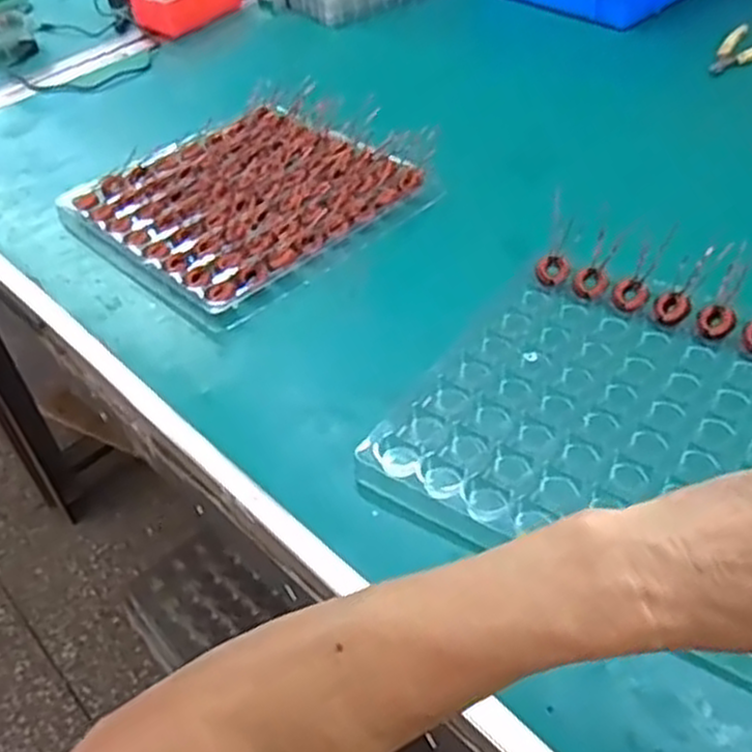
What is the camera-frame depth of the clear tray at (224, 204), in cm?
81.9
